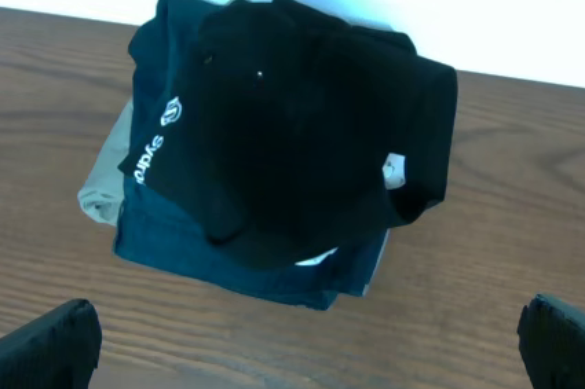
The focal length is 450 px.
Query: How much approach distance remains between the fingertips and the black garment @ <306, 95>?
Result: 267 mm in the pointing direction.
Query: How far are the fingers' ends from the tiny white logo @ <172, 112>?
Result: Something like 270 mm.
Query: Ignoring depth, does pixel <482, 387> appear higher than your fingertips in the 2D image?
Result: No.
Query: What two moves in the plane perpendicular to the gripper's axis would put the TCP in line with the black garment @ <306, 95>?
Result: The alignment correction needed for the black garment @ <306, 95> in the tool frame is 4 mm to the left and 35 mm down.
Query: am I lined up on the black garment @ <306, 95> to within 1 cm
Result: No.
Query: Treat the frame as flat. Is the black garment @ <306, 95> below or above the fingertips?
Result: In the frame, the black garment @ <306, 95> is above the fingertips.
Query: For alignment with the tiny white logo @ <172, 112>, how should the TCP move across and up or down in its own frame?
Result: Shift 104 mm to the left and 41 mm down.
